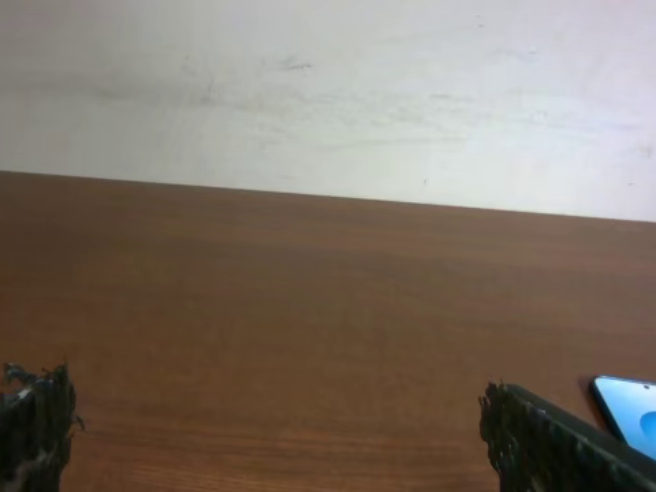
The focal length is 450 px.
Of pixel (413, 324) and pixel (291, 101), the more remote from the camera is pixel (291, 101).
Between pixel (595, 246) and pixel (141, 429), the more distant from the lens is pixel (595, 246).
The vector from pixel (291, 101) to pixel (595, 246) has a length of 0.42 metres.
